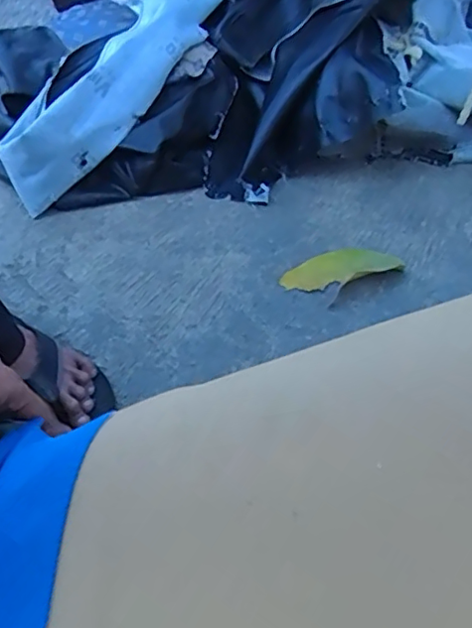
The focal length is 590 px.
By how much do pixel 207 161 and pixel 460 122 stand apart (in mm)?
396

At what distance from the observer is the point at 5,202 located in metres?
0.939

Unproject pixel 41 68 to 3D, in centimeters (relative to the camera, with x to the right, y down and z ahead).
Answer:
(-31.9, -40.2, 94.5)

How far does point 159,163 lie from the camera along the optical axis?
92.5 centimetres

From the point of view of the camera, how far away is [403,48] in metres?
0.906

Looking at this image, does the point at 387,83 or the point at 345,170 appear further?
the point at 345,170

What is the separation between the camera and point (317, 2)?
94.1 cm

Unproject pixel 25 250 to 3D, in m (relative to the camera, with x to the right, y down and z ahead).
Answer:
(-0.317, -0.096, 0.884)

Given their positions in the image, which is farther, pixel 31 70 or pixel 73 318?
pixel 31 70

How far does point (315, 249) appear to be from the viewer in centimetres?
86.7

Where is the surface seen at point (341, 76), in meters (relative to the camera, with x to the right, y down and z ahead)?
(0.155, -0.350, 0.858)

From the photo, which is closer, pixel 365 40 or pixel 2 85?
pixel 365 40

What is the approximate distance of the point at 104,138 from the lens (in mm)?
889

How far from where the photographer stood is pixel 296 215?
91.8 cm

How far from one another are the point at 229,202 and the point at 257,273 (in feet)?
0.490

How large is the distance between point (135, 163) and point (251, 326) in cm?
33.9

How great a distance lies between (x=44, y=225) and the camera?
3.005 feet

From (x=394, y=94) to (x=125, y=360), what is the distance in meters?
0.515

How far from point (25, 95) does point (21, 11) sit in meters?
0.551

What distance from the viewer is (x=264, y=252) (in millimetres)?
864

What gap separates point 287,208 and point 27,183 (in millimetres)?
401
